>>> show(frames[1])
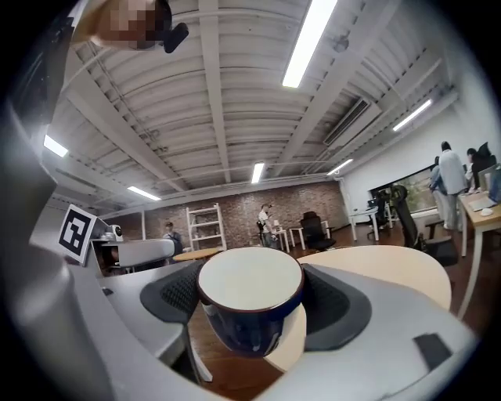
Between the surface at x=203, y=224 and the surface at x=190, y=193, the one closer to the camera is the surface at x=203, y=224.
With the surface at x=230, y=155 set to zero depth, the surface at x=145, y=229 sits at two feet.
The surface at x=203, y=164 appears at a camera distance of ten feet.
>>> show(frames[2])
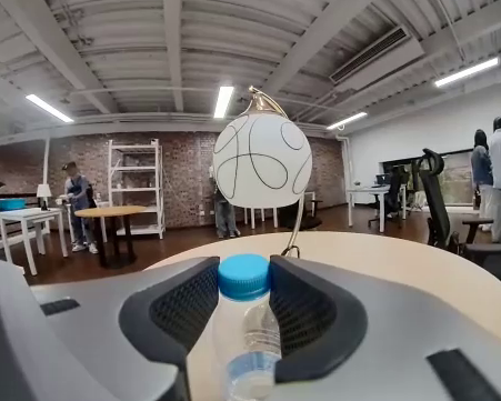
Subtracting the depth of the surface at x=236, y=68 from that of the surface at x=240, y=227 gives six feet.
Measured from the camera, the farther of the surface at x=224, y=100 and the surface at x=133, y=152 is the surface at x=133, y=152.
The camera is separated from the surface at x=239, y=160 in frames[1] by eleven feet.
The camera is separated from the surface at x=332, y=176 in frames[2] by eighteen feet.
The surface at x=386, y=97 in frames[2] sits eleven feet from the camera.
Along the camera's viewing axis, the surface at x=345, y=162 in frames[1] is eleven feet out.
